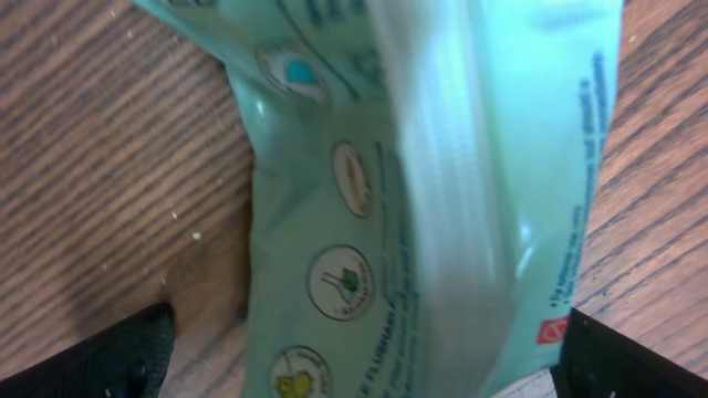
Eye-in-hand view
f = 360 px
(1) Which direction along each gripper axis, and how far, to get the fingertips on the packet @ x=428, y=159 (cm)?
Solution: 0.9 to the right; 5.9 up; 3.4 back
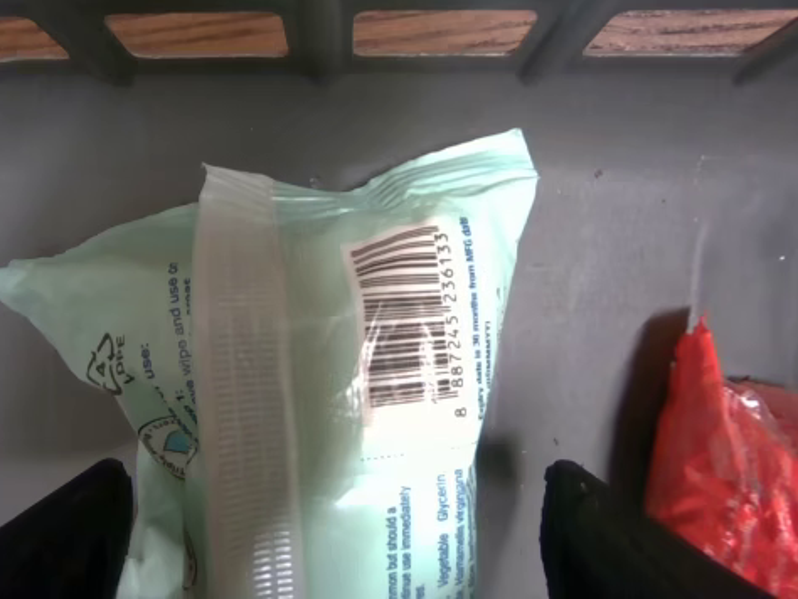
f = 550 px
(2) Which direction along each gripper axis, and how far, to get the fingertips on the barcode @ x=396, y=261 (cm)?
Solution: 0.9 to the right; 4.6 up; 0.7 back
